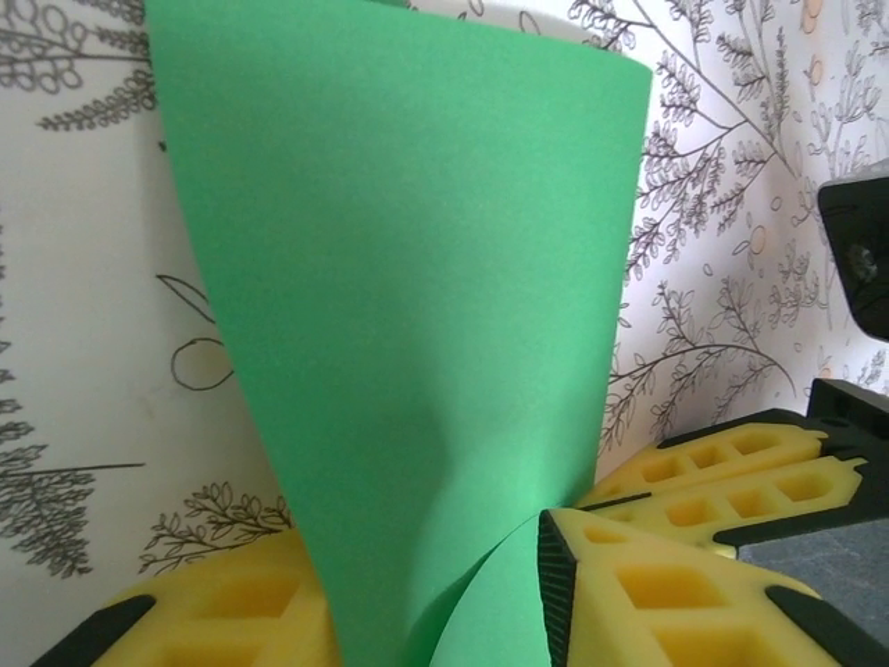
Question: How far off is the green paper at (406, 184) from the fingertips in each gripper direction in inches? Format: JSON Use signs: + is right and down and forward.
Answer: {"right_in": 0, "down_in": -2, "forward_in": 1}

